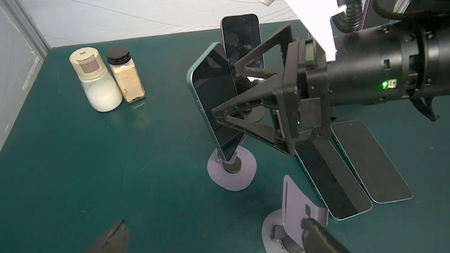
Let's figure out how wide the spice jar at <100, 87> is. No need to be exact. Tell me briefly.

The spice jar at <100, 87>: about 5 centimeters.

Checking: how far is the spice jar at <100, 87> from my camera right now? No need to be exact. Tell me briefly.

Roughly 39 centimeters from the viewpoint.

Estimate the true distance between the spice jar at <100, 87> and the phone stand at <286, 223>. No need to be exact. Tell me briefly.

Roughly 38 centimeters.

